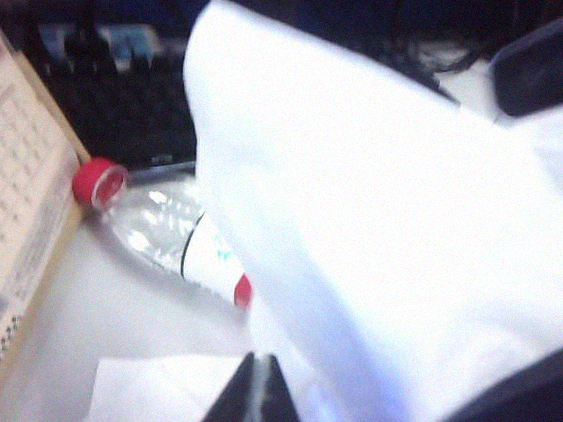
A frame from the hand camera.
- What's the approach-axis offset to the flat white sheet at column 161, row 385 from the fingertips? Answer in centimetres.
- 10.9 cm
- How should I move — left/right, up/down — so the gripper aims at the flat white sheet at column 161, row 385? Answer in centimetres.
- 7.3 cm left; 15.3 cm down
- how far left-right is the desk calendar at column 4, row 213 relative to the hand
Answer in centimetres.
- 15.4 cm left
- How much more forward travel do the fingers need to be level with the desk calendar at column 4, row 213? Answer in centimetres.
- 14.7 cm
